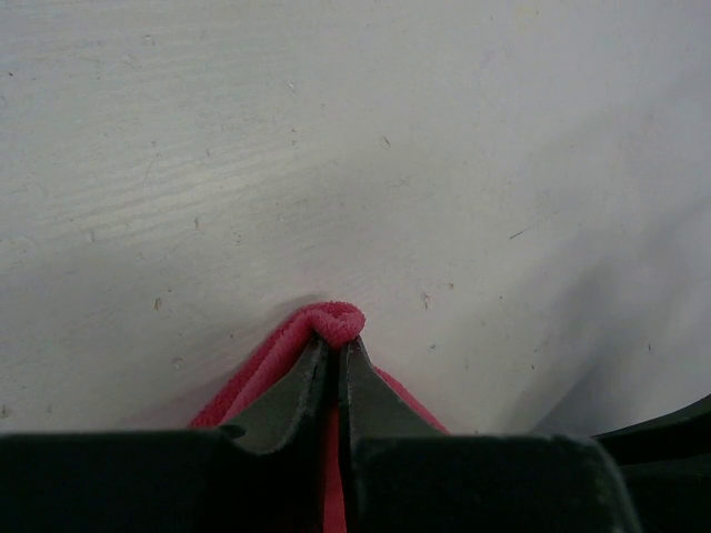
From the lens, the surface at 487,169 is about 19.8 cm away.
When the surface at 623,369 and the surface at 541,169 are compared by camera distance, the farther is the surface at 623,369.
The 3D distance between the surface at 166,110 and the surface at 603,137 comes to 23.1 cm.
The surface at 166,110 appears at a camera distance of 12.9 cm.
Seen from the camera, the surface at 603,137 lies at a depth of 24.6 cm.
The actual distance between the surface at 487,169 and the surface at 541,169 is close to 3.9 cm.
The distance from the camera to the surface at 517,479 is 3.2 cm.
